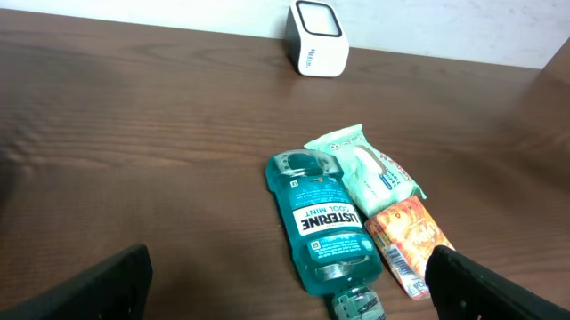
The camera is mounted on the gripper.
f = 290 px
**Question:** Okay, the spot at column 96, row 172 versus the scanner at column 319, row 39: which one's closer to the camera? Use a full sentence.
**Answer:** Measured from the camera, the closer of the spot at column 96, row 172 and the scanner at column 319, row 39 is the spot at column 96, row 172.

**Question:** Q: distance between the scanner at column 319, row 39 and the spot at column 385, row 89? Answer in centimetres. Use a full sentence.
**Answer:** The real-world distance between the scanner at column 319, row 39 and the spot at column 385, row 89 is approximately 15.4 cm.

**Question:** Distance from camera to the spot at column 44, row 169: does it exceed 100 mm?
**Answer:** yes

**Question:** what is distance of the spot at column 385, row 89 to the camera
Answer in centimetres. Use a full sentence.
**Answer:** The depth of the spot at column 385, row 89 is 52.0 cm.

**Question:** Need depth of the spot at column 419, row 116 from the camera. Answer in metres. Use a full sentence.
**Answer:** Along the camera's viewing axis, the spot at column 419, row 116 is 0.474 m out.

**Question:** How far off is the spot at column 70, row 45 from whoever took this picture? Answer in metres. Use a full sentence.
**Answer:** The z-distance from the camera to the spot at column 70, row 45 is 0.405 m.

